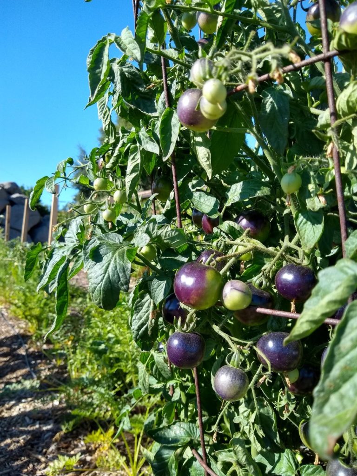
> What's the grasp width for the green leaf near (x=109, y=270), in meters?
approximately 0.043 meters
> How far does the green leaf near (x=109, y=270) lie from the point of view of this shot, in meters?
approximately 0.553 meters
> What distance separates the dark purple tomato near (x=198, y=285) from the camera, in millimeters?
approximately 491 millimeters
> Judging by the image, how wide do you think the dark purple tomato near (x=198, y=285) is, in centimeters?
approximately 4.5 centimeters
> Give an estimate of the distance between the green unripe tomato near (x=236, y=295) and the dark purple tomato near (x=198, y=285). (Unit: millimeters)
approximately 35 millimeters
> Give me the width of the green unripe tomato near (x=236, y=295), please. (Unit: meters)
approximately 0.027 meters
